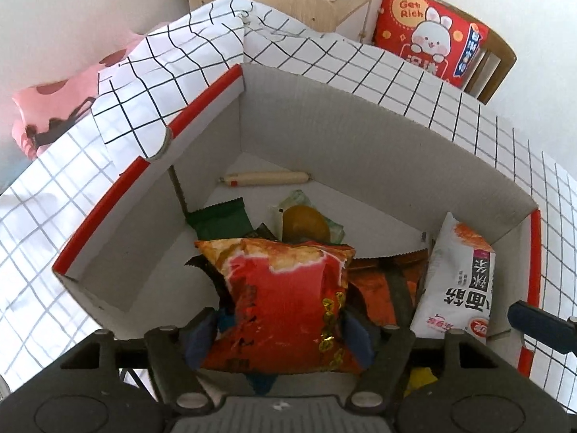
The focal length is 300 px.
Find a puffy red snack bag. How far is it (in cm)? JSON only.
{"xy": [288, 291], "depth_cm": 13.2}
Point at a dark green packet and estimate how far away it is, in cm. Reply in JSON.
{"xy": [226, 219], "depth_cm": 25.3}
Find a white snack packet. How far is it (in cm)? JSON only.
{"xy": [456, 298], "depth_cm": 17.6}
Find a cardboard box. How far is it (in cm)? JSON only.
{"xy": [387, 178], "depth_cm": 24.6}
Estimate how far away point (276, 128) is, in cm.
25.7
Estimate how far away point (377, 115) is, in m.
0.202
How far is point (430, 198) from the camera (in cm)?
23.5
